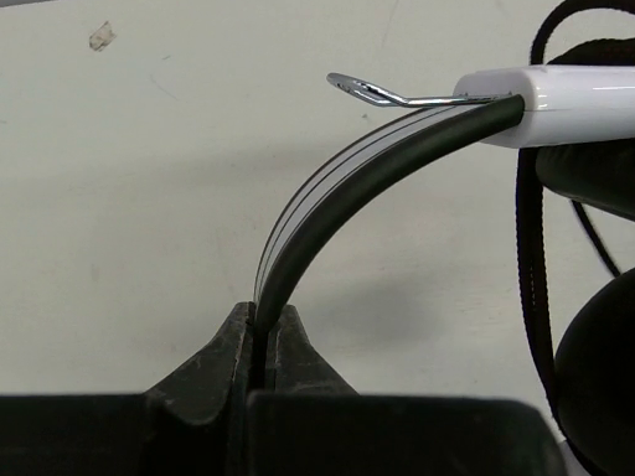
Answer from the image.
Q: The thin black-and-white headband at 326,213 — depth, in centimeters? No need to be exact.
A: That's 11 centimeters.
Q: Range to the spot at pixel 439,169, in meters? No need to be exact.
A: It's roughly 0.43 meters from the lens.
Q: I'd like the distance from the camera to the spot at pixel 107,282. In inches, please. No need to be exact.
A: Its depth is about 16 inches.
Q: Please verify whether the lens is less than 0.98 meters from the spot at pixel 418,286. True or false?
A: True
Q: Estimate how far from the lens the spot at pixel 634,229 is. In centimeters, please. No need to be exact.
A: Roughly 42 centimeters.
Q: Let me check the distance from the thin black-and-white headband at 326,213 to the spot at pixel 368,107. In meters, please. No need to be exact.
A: Somewhere around 0.35 meters.
